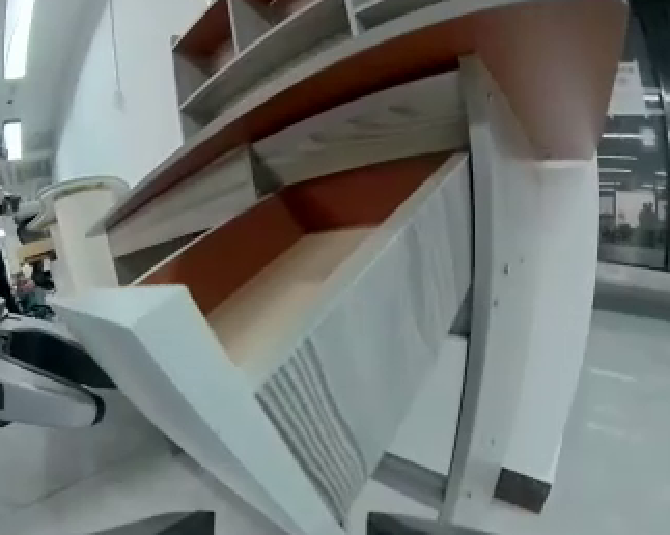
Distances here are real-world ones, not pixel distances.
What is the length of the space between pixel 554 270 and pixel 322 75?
0.486 metres

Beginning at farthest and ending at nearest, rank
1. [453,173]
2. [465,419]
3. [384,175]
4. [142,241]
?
[142,241] > [384,175] > [465,419] > [453,173]

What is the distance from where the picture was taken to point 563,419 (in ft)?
1.626

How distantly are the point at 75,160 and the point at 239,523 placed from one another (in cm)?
337.7

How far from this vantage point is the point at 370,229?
0.925 feet

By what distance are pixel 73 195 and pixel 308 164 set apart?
1.368 meters

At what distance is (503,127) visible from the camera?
8.68 inches

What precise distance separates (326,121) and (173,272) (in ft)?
0.533

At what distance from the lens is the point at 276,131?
0.909 feet

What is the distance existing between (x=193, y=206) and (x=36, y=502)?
0.968 metres

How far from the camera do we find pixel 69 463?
56.9cm

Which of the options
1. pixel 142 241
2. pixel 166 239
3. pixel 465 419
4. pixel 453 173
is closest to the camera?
pixel 453 173

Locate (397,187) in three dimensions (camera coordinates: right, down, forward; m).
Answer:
(0.049, -0.063, 0.257)

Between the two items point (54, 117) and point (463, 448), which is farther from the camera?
point (54, 117)

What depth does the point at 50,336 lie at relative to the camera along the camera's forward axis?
0.179 m

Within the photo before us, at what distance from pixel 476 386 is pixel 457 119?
173 millimetres

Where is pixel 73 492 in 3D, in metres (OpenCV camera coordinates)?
(-0.730, 0.584, 0.535)

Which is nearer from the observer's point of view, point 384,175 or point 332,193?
point 384,175

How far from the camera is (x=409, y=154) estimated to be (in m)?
0.228

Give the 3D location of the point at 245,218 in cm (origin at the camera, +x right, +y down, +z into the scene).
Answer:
(-7.5, -4.4, 27.1)

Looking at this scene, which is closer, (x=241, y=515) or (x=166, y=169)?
(x=166, y=169)

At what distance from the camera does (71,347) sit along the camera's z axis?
185 mm

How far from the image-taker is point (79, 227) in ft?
3.726
